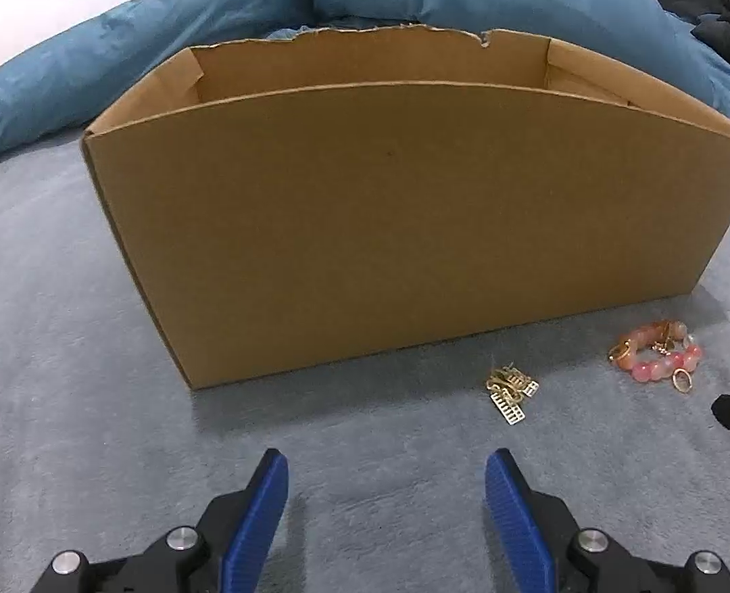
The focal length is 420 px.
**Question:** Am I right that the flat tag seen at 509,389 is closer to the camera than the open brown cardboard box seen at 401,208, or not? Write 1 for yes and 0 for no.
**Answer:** 0

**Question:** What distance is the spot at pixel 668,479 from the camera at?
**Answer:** 12.3 centimetres.

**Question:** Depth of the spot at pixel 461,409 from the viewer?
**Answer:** 15.4 centimetres.

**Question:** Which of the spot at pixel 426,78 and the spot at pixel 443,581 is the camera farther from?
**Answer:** The spot at pixel 426,78.

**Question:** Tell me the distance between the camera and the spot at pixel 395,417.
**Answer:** 15.2 centimetres.

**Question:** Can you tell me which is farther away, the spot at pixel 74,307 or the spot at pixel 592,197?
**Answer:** The spot at pixel 74,307.

